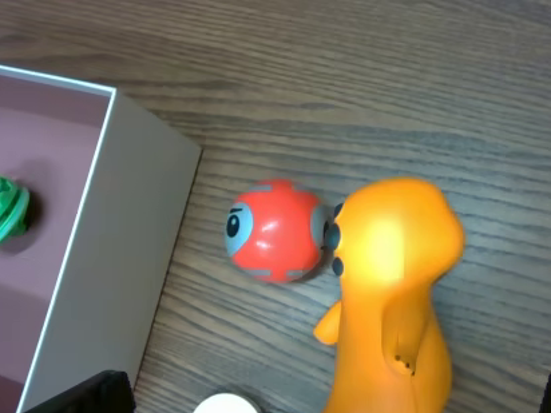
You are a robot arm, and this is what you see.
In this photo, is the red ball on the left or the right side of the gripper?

left

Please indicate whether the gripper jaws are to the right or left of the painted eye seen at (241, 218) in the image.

right

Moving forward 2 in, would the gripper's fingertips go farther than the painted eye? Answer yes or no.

No.

